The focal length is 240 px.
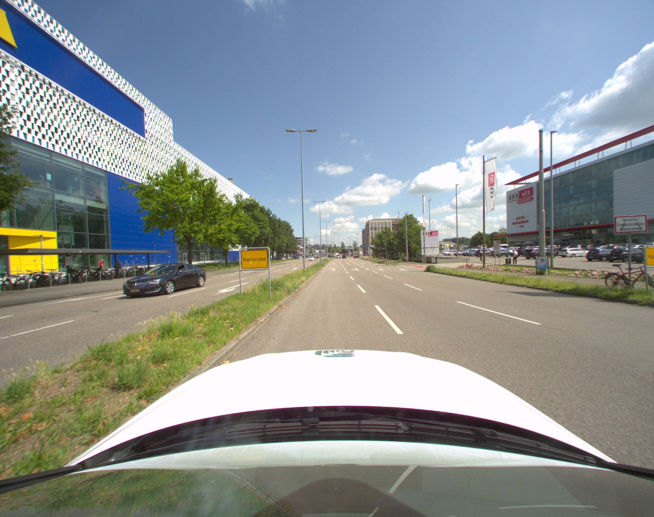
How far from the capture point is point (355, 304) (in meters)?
7.52

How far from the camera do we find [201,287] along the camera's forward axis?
45.1 ft

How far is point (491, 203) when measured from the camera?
24.0 metres

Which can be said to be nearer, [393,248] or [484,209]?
[484,209]

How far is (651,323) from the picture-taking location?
17.3ft

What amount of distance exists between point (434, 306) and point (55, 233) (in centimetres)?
4468

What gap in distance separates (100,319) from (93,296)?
866 centimetres

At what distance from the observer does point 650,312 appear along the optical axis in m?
6.44

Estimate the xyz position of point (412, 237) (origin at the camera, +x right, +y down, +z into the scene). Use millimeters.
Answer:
(16389, -3957, 49747)

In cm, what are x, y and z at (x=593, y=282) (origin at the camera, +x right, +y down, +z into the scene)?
(1270, 120, 1189)

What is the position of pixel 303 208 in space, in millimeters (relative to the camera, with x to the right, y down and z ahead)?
(-2415, -4163, 21195)

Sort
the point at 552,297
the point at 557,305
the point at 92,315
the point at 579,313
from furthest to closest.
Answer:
1. the point at 552,297
2. the point at 557,305
3. the point at 92,315
4. the point at 579,313

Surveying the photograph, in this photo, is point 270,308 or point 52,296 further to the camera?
point 52,296

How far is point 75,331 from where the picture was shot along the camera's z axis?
5.03m

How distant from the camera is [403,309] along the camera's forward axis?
22.5 ft

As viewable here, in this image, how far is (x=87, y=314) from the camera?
22.5 feet

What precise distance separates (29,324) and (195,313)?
4.54 m

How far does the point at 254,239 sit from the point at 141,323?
1857 inches

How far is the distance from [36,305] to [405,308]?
1437 centimetres

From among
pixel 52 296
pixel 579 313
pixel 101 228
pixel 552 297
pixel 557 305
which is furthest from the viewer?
pixel 101 228

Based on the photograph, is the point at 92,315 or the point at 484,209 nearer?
the point at 92,315

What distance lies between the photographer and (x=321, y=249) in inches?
1893

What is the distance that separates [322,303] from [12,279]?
2166cm
